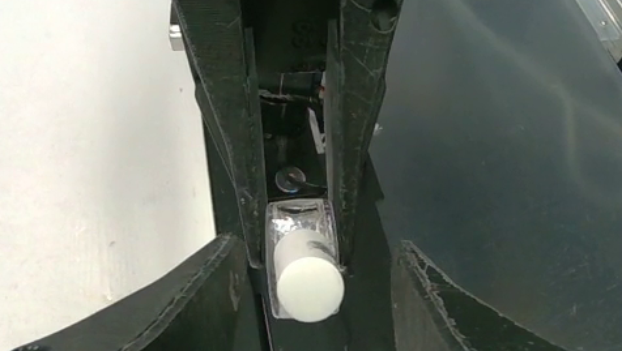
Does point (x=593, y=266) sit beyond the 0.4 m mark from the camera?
Yes.
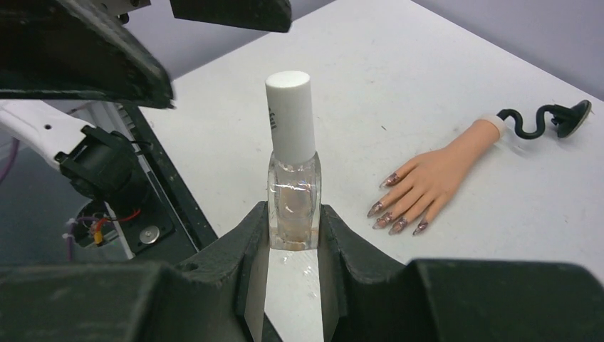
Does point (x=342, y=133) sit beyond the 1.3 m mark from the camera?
No.
